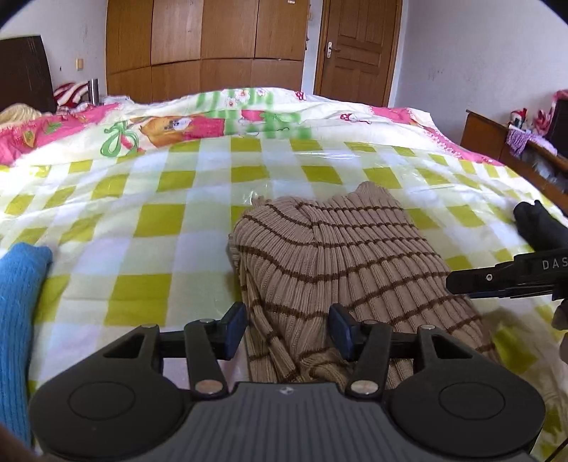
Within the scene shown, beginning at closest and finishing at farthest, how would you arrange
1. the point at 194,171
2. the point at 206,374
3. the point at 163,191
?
the point at 206,374, the point at 163,191, the point at 194,171

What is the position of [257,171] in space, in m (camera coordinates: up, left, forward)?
(0.113, 0.042, 0.386)

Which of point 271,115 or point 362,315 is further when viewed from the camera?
point 271,115

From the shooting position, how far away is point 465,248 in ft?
0.95

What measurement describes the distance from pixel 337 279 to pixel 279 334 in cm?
5.0

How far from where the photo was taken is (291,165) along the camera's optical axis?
1.345ft

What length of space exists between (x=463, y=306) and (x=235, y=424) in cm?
19.4

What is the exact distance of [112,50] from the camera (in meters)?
1.34

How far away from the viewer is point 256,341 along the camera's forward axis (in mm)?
166

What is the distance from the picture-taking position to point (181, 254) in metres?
0.23

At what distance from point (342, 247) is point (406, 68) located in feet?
10.20

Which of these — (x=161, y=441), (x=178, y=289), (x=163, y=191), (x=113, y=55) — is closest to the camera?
(x=161, y=441)

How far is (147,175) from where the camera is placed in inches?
14.16

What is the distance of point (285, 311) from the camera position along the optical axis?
0.482 ft

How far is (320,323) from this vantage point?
141 mm

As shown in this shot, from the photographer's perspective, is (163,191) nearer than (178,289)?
No

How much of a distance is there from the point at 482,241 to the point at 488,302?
131 mm

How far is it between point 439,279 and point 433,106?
2.58 metres

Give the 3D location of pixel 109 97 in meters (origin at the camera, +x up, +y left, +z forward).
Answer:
(0.940, 1.107, 1.201)

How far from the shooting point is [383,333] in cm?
9.0

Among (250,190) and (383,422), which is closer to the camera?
(383,422)

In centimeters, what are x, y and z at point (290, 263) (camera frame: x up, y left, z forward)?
(-1.0, -0.3, 17.0)
